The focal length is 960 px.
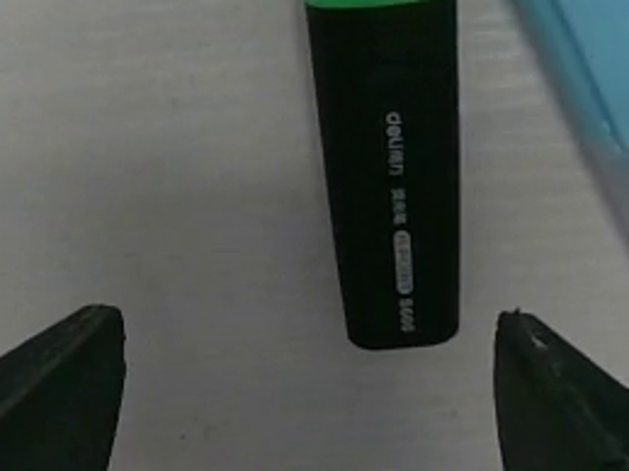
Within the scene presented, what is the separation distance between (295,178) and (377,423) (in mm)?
63

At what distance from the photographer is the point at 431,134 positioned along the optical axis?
0.179 metres

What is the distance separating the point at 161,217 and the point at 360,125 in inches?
1.96

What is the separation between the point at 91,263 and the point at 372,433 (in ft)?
0.248

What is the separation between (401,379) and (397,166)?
59 mm

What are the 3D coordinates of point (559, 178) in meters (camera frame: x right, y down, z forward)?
(0.051, -0.012, 0.198)

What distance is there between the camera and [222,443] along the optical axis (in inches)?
8.82

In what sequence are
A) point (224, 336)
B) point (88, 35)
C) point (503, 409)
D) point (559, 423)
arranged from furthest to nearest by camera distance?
point (224, 336) → point (88, 35) → point (503, 409) → point (559, 423)

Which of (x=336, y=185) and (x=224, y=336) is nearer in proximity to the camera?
(x=336, y=185)

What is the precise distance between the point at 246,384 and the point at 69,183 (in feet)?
0.198

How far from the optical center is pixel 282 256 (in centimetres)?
20.5

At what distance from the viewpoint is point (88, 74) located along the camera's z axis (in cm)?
18.9

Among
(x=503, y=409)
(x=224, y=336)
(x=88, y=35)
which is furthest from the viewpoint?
(x=224, y=336)

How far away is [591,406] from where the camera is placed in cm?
10.1

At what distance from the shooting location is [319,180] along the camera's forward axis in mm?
198

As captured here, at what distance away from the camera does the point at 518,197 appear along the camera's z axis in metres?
0.200

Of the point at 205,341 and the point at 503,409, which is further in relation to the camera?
the point at 205,341

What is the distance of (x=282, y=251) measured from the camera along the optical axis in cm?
20.4

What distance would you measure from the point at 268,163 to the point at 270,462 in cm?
7.4

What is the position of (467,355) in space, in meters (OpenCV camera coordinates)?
(0.035, 0.027, 0.215)

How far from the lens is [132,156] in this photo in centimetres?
19.6

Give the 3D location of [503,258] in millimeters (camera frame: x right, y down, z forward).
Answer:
(41, 5, 206)
